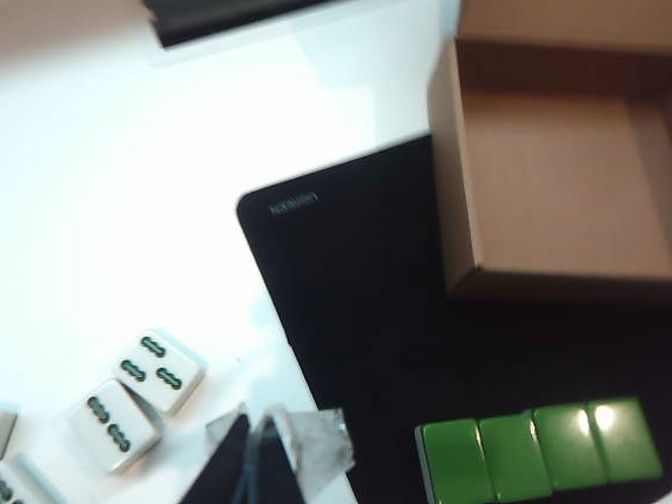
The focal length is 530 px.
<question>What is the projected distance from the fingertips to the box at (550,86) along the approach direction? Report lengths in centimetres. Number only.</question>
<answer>36.7</answer>
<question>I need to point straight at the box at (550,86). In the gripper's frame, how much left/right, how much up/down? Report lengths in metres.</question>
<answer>0.202 to the right, 0.033 down</answer>
